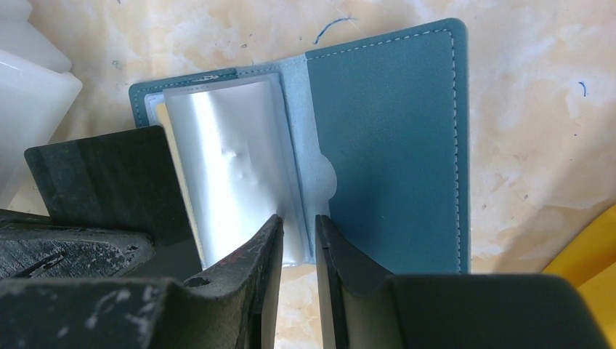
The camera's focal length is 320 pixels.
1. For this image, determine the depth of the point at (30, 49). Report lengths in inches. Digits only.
6.2
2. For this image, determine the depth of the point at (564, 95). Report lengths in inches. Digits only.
5.1
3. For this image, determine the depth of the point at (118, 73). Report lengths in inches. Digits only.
6.2
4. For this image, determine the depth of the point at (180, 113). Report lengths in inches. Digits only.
5.4
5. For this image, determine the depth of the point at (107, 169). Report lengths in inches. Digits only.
5.6
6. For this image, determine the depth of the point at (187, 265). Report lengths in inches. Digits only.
6.5
